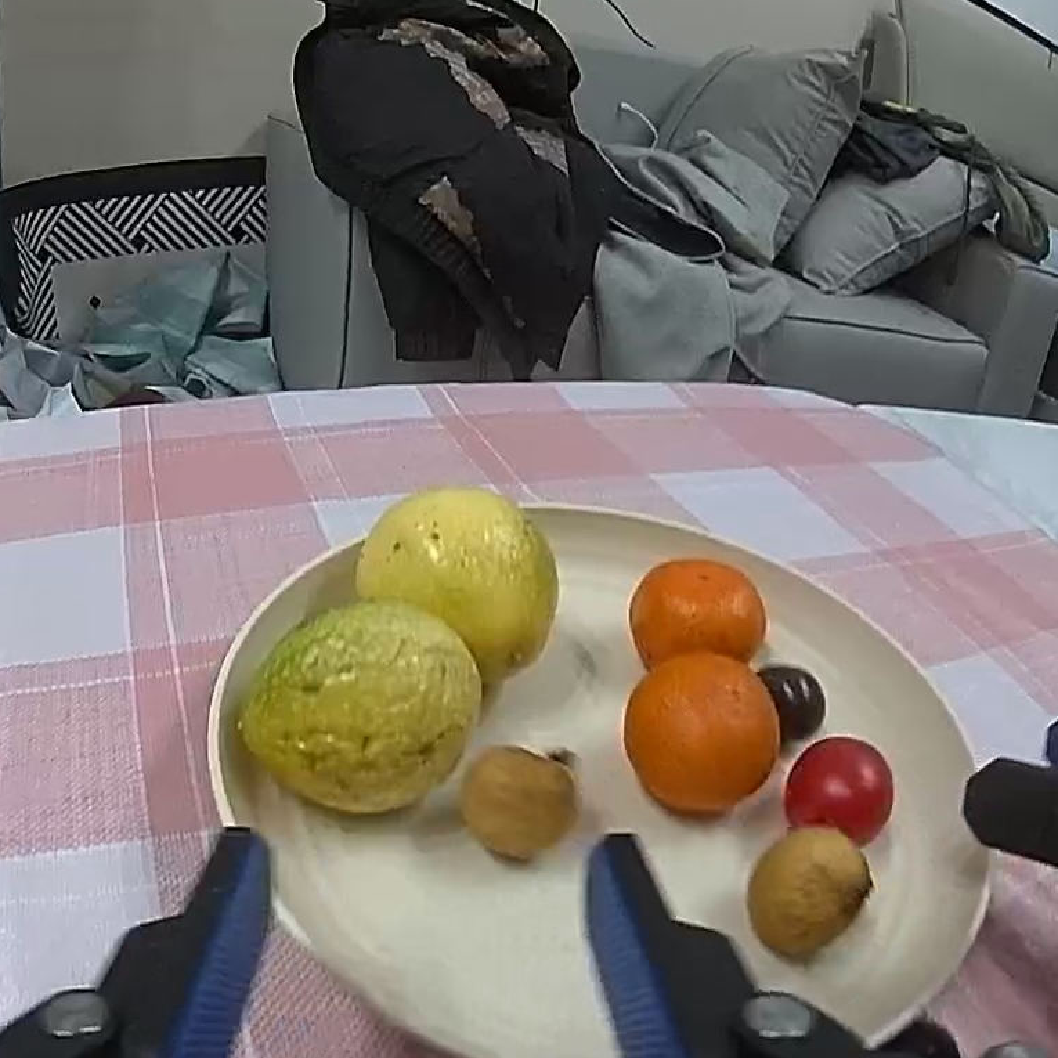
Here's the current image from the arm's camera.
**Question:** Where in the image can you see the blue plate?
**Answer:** I can't answer that: there isn't a blue plate in the photo.

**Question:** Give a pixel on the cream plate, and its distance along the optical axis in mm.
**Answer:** (451, 970), 167 millimeters

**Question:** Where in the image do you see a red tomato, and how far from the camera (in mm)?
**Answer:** (838, 786), 185 millimeters

